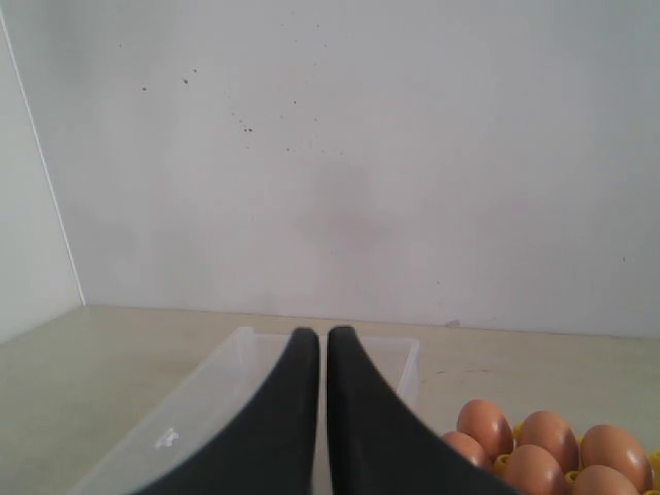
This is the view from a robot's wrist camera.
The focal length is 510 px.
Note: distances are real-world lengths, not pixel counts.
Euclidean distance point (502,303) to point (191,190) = 20.7 inches.
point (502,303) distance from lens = 27.0 inches.
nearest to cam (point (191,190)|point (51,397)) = Point (51,397).
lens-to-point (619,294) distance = 24.3 inches.
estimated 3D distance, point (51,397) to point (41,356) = 7.2 inches.
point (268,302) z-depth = 34.2 inches.
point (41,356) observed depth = 33.7 inches.
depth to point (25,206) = 39.4 inches.
